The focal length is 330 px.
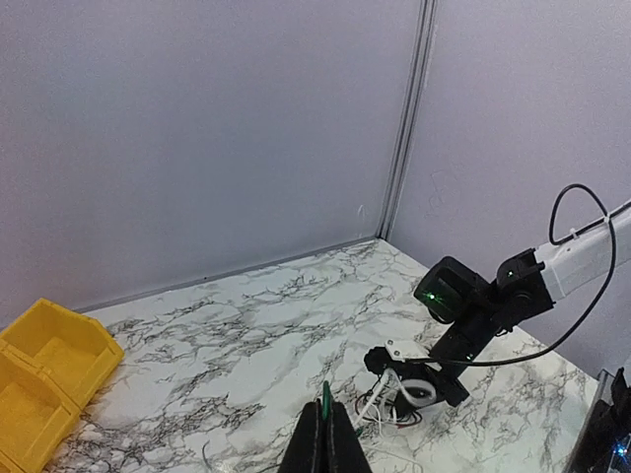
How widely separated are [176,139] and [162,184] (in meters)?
0.086

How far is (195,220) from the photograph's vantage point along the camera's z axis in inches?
24.53

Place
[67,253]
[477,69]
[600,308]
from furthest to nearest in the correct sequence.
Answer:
[477,69] → [600,308] → [67,253]

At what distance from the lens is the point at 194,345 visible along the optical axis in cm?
50.6

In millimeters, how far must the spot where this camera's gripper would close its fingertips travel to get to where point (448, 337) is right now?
358

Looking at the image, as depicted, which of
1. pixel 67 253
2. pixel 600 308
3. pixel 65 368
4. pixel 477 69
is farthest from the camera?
pixel 477 69

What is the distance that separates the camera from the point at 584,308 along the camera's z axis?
0.565 meters

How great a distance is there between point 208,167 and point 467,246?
63.9cm

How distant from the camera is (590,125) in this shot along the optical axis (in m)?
0.488

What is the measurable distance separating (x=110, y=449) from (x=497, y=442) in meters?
0.541

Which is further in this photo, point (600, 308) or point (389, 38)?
point (389, 38)

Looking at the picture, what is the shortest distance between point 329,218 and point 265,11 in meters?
0.514

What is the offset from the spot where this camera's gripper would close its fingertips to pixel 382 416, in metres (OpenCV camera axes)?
(0.086, 0.198, 0.339)

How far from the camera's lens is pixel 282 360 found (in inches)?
20.12

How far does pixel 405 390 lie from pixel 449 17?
0.844 meters

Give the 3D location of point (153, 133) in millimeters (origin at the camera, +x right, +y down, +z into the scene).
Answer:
(-286, -186, 495)

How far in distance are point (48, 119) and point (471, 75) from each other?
34.20 inches

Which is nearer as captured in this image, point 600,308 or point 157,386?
point 157,386

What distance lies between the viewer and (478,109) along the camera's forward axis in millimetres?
689

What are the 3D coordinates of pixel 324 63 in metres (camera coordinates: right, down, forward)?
(0.007, -0.376, 0.630)

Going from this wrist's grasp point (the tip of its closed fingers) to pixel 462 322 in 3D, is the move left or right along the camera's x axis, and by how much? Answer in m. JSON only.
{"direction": "right", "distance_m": 0.179}

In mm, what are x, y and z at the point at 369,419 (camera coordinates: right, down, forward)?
(68, 251, 426)

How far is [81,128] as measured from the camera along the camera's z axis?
413 mm

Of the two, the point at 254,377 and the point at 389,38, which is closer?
the point at 254,377

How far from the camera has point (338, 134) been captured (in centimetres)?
74.2

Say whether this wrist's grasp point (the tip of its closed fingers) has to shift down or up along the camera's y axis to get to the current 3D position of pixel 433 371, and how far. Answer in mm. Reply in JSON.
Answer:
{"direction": "down", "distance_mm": 110}

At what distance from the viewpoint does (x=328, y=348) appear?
1.802ft
